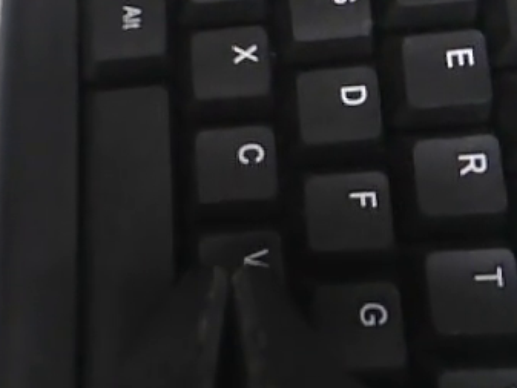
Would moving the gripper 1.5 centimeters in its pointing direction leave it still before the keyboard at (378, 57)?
Yes.
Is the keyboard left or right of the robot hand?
Right.
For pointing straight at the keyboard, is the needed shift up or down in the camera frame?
Up.
